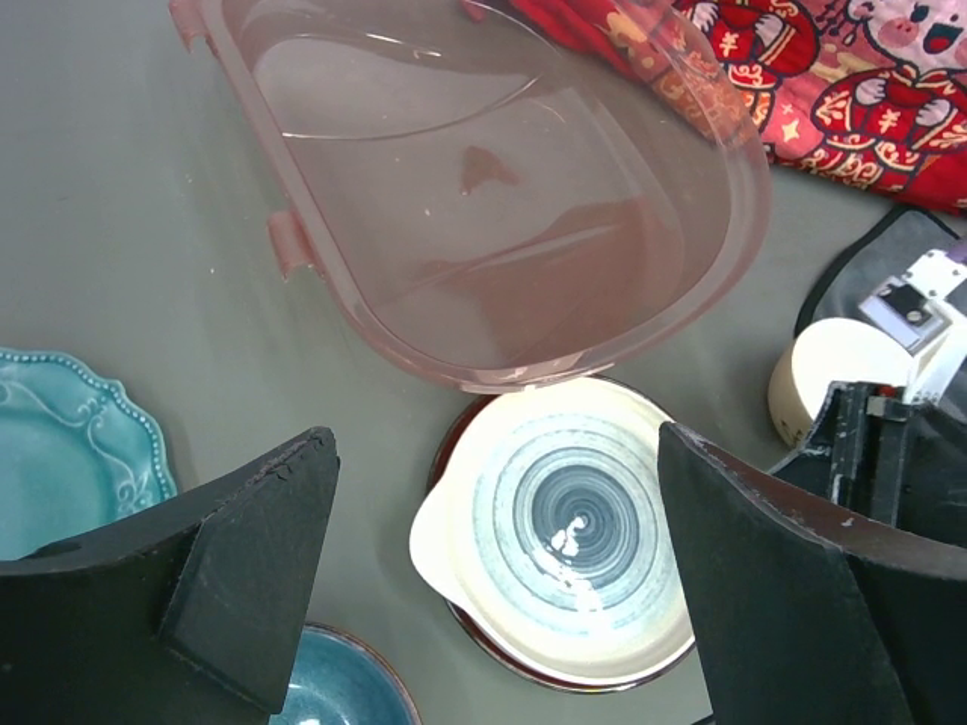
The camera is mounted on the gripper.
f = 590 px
If a spotlight crossed the photo starting at the right edge, would it light the teal scalloped ceramic plate located at 82,452 after or before lighting the centre?
=> after
Which edge of the photo, right or left, is the teal scalloped ceramic plate located at 82,452 nearer to?
=> left
